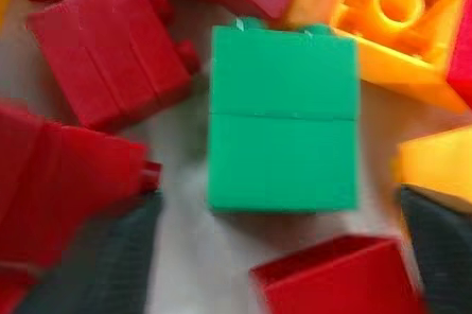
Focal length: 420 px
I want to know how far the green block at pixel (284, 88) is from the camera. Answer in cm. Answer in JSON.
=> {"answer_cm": 9.4}
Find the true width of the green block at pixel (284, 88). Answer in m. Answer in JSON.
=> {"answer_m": 0.033}
